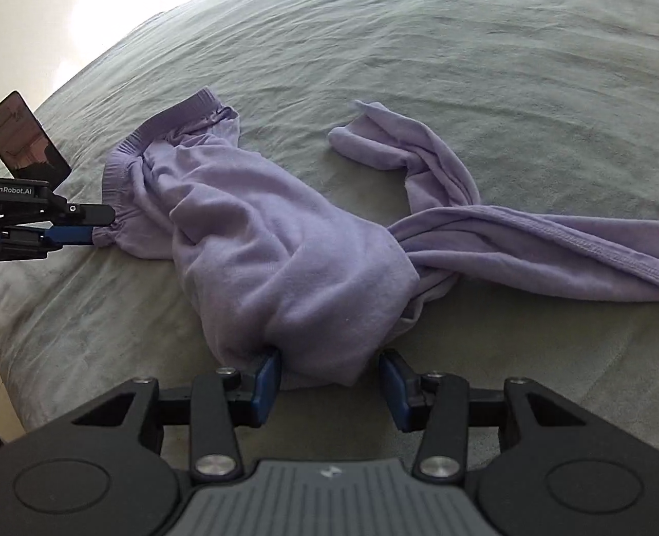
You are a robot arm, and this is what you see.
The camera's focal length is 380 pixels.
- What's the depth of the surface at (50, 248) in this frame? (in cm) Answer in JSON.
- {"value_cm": 26.8}
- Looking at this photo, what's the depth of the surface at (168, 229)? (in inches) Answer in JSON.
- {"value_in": 9.6}
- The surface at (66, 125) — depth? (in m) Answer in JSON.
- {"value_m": 0.595}
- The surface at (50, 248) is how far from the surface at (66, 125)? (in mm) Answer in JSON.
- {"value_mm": 511}
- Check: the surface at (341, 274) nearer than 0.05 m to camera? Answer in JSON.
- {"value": false}
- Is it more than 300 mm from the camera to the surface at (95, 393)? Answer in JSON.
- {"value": false}
